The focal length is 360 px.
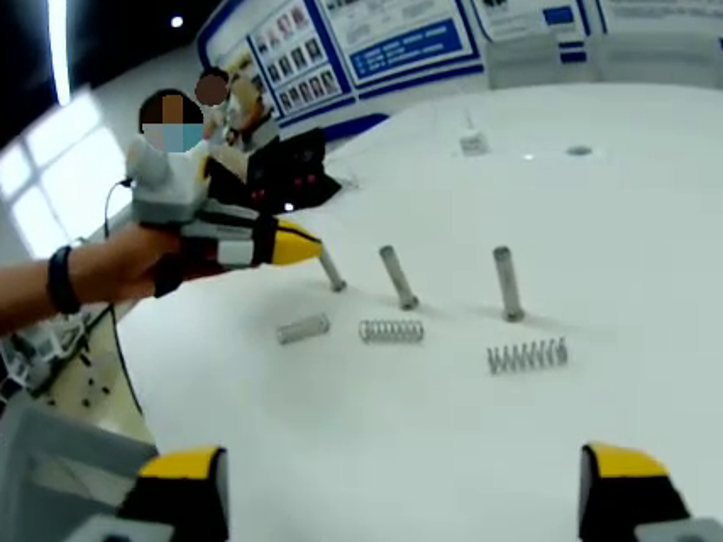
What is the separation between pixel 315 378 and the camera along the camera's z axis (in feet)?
0.890

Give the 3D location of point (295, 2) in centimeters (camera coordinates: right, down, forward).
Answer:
(-66.0, -234.5, 243.4)

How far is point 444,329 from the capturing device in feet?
0.850

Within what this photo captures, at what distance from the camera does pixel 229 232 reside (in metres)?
0.290

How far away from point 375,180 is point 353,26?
95.88 inches

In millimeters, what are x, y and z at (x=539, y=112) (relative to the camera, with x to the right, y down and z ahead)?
(365, -343, 631)

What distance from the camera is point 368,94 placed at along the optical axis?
2.695 metres

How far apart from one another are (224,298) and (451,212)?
321mm

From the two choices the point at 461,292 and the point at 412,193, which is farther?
the point at 412,193

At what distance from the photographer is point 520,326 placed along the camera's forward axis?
0.228 m

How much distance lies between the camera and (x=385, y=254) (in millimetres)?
270

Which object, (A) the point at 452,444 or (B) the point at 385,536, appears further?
(A) the point at 452,444

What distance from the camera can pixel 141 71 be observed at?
335.0 cm

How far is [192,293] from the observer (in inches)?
21.27

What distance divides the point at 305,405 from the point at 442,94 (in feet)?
8.255

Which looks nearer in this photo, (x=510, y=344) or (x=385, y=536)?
(x=385, y=536)

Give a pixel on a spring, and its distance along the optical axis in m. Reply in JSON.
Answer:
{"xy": [527, 356], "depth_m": 0.195}

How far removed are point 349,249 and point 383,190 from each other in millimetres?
163
